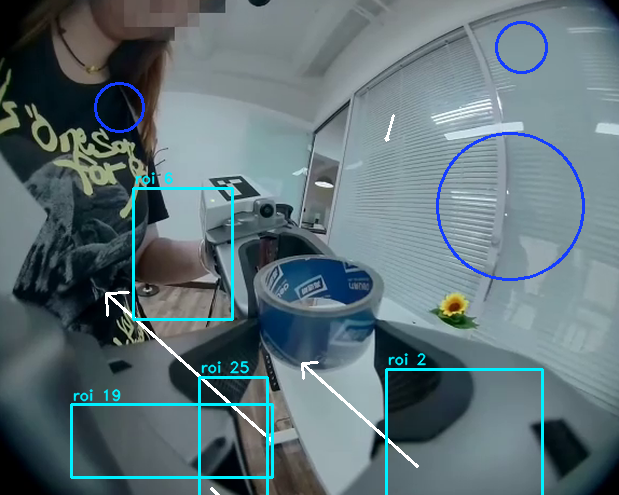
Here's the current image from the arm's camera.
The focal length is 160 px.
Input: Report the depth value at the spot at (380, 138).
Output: 0.87 m
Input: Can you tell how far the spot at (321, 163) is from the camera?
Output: 1.80 m
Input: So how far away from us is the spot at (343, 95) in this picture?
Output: 1.27 m
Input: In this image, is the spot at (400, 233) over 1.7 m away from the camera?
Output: nope
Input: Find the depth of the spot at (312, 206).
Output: 2.01 m
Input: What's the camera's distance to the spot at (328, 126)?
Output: 1.66 m
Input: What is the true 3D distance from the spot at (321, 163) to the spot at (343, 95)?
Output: 0.79 m
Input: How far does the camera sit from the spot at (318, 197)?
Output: 1.89 m
